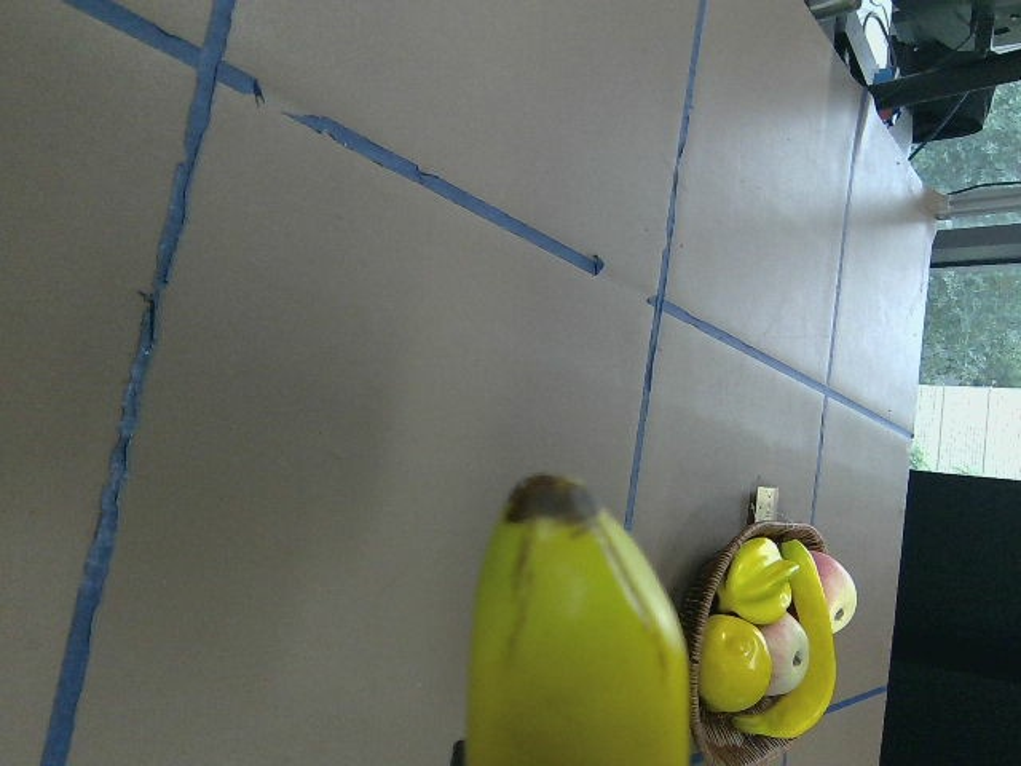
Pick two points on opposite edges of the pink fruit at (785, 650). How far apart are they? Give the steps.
True span ≈ 6.3 cm
Edge pixels: (782, 618), (789, 690)
Span in pixels = √((789 - 782)² + (690 - 618)²) = 72 px
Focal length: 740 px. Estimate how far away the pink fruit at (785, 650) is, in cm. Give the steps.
Depth = focal length × true span / span in pixels = 740 × 6.3 / 72 = 64.8 cm
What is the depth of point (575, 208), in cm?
53.2
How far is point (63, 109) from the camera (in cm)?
29.0
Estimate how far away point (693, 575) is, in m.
0.682
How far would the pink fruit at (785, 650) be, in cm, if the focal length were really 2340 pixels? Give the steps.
Depth = focal length × true span / span in pixels = 2340 × 6.3 / 72 = 204.8 cm
